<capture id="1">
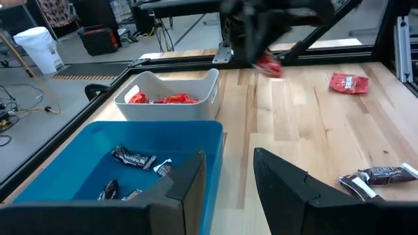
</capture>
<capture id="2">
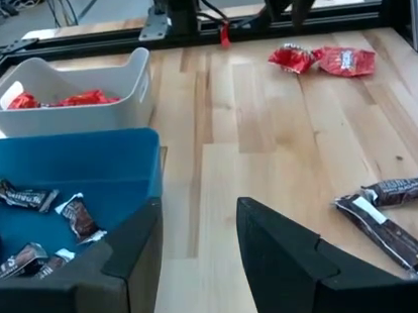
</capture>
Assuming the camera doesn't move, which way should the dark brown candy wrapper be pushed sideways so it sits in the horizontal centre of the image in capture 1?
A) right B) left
B
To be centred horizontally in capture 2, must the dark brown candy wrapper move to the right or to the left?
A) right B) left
B
